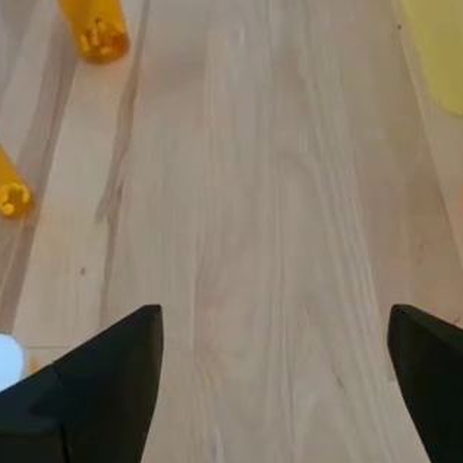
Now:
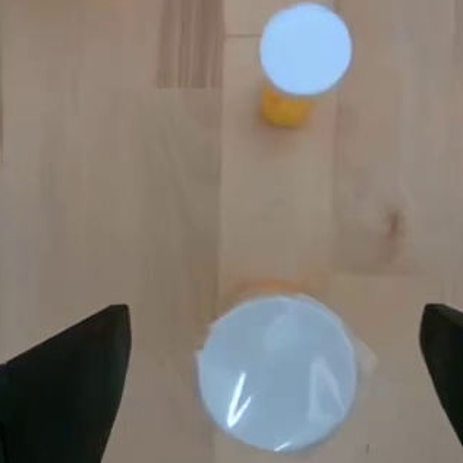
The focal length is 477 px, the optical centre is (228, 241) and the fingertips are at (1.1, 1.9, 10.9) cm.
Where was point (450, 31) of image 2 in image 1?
[192, 340]
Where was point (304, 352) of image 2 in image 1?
out of view
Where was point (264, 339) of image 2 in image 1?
out of view
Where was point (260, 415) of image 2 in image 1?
out of view
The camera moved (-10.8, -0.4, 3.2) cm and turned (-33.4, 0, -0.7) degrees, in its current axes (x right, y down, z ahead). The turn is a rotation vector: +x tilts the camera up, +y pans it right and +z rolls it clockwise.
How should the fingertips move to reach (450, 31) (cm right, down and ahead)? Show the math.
In image 1: (192, 340)
Lens distortion: small
With the camera's turn undone = (192, 340) rotated by (33.4, 0, 0.7) degrees = (191, 51)
Parallax in x = 191 - 450 = -259 px
Pixels from centre = 191 - 228 = -37 px
Depth = (focal length * move right - pixels from centre * move ahead) / parallax = (477 * (-10.8) - (-37) * 3.2) / (-259) = (-5151.6 - (-118.4)) / (-259) = -5033.2 / (-259) = 19.4 cm
Right of the camera = (x - centre x) * depth / focal length = (450 - 228) * 19.4 / 477 = 9.0 cm
Down from the camera = (y - centre y) * depth / focal length = (31 - 241) * 19.4 / 477 = -8.5 cm
From the fingertips = (right, down, depth) - fingertips = (9.0, -8.5, 19.4) - (1.1, 1.9, 10.9) = (7.9, -10.4, 8.5) cm
Between the fingers? no
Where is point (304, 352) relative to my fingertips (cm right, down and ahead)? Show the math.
In image 1: out of view, so can't triangulate
Estimated depth: about 13.7 cm
Right of the camera = (x - centre x) * depth / focal length = (304 - 228) * 13.7 / 477 = 2.2 cm
Down from the camera = (y - centre y) * depth / focal length = (352 - 241) * 13.7 / 477 = 3.2 cm
From the fingertips = (right, down, depth) - fingertips = (2.2, 3.2, 13.7) - (1.1, 1.9, 10.9) = (1.1, 1.3, 2.8) cm
Between the fingers? no
